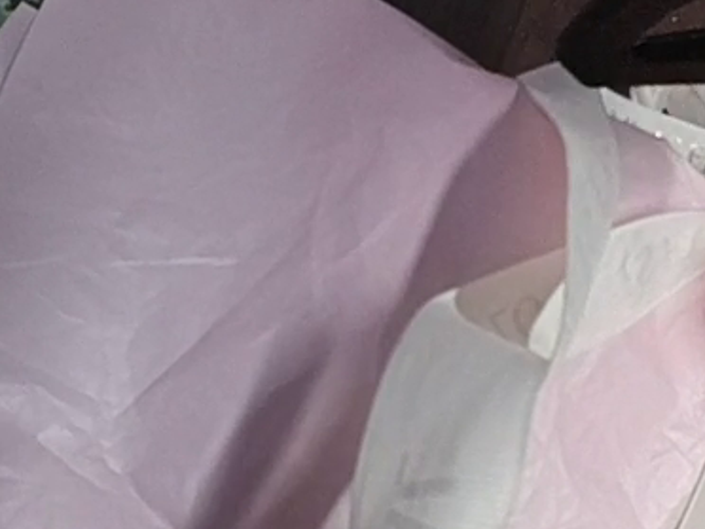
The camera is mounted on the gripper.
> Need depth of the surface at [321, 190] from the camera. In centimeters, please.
14.4 cm
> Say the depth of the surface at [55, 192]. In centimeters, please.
12.3 cm
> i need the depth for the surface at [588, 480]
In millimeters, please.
126 mm
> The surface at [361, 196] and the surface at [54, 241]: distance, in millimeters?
68 mm
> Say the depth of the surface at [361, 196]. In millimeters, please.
144 mm
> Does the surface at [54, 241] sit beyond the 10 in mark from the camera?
no
